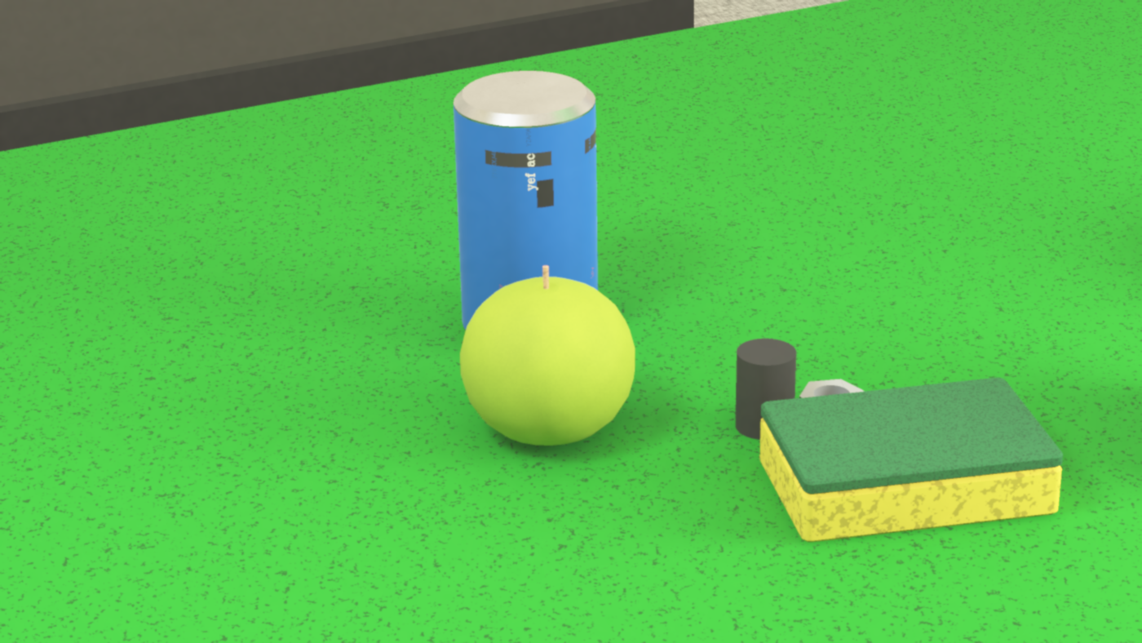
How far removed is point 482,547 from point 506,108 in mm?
217

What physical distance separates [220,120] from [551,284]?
444 millimetres

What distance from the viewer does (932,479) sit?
0.918 meters

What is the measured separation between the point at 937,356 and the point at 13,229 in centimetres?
50.2

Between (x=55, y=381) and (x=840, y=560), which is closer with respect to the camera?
(x=840, y=560)

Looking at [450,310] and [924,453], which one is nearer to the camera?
[924,453]

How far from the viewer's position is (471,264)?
42.03 inches

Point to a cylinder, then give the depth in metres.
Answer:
(762, 380), 0.987 metres

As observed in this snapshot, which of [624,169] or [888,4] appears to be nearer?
[624,169]

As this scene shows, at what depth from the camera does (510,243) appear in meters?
1.049

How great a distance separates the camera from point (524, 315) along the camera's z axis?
0.965 metres

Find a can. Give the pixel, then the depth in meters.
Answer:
(524, 182), 1.034 meters

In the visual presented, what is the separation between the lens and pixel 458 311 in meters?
1.122

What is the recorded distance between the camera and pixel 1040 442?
935mm

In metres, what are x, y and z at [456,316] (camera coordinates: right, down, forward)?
(-0.057, -0.003, 1.117)

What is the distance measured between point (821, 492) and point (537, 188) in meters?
0.215

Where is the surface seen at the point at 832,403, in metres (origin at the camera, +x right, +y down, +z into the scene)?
(0.112, 0.035, 0.968)

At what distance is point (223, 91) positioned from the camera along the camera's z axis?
188.7 cm

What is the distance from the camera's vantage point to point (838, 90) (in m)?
1.393
